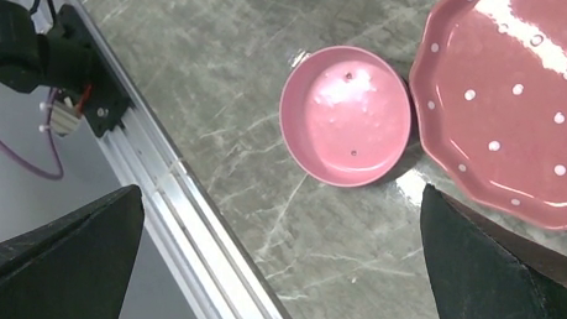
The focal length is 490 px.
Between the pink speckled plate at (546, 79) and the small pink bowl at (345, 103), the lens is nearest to the pink speckled plate.
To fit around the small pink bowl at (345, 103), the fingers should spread 10.8 centimeters.
